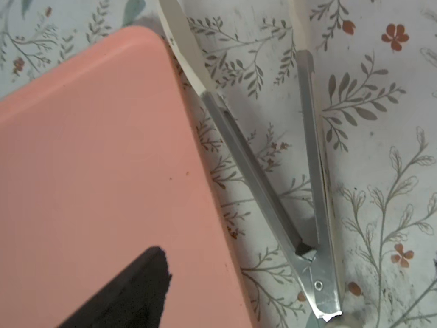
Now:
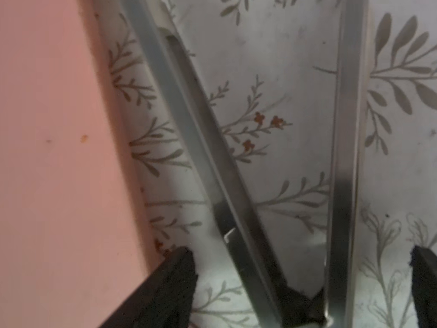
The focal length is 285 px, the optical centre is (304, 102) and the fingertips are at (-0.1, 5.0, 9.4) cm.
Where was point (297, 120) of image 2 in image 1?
[294, 142]
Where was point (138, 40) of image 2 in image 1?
[211, 117]
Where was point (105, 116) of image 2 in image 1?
[199, 159]
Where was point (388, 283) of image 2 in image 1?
[365, 233]
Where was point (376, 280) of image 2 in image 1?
[357, 232]
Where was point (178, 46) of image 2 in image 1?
[229, 116]
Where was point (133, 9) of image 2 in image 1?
[208, 102]
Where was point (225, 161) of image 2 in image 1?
[259, 173]
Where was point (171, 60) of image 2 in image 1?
[227, 123]
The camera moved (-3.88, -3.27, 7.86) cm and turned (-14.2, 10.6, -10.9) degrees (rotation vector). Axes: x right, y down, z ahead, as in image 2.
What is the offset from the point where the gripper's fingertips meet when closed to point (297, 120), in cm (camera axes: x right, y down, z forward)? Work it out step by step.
Match in image 1: (294, 142)
Lens distortion: small
Corrected for the turn = (294, 142) rotated by (14.2, -10.6, 10.9) degrees = (240, 64)
Disparity in x = 240 − 297 = -57 px
Pixels from centre = 240 − 304 = -64 px
Depth = (focal length × move right − pixels from centre × move ahead) / disparity = (285 × (-3.88) − (-64) × 7.86) / (-57) = (-1105.8 − (-503.04)) / (-57) = -602.76 / (-57) = 10.6 cm
Right of the camera = (x − centre x) × depth / focal length = (297 − 304) × 10.6 / 285 = -0.3 cm
Down from the camera = (y − centre y) × depth / focal length = (120 − 102) × 10.6 / 285 = 0.7 cm
From the fingertips = (right, down, depth) − fingertips = (-0.3, 0.7, 10.6) − (-0.1, 5.0, 9.4) = (-0.2, -4.3, 1.2) cm
Between the fingers? no
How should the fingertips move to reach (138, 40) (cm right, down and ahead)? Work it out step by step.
Match in image 1: (211, 117)
Lens distortion: small, but non-square pixels can throw off triangulation
Depth ≈ 9.7 cm
Right of the camera = (x − centre x) × depth / focal length = (138 − 304) × 9.7 / 285 = -5.6 cm
Down from the camera = (y − centre y) × depth / focal length = (40 − 102) × 9.7 / 285 = -2.1 cm
From the fingertips = (right, down, depth) − fingertips = (-5.6, -2.1, 9.7) − (-0.1, 5.0, 9.4) = (-5.5, -7.1, 0.3) cm
Between the fingers? no
